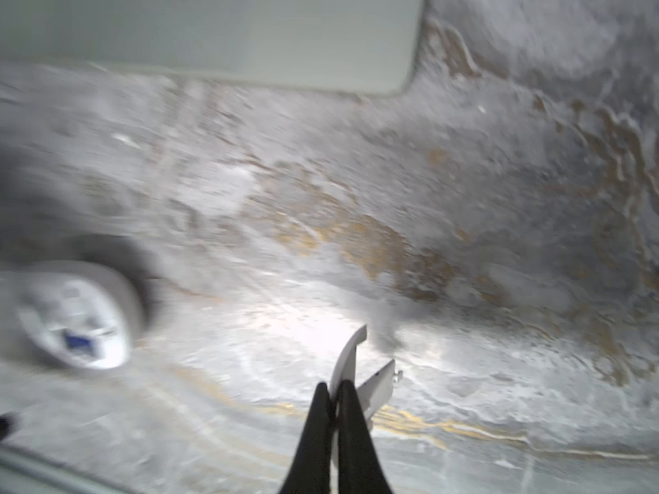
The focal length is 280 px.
Report the depth value at the surface at (617, 290).
(A) 679 mm (B) 125 mm (C) 387 mm (D) 220 mm
B
At what distance from the camera does the surface at (563, 166) appear?
(A) 125 mm (B) 66 mm
A
Estimate depth: the surface at (277, 269).
(A) 163 mm (B) 76 mm
A
Between the surface at (287, 354) and the surface at (145, 44), how far is it?
(A) 94 mm (B) 184 mm
B
Please report the distance between the lens and the surface at (61, 391).
(A) 217 mm (B) 326 mm (C) 96 mm (D) 144 mm
A
Let me know the depth of the surface at (145, 44).
(A) 157 mm (B) 324 mm (C) 1387 mm (D) 670 mm
A
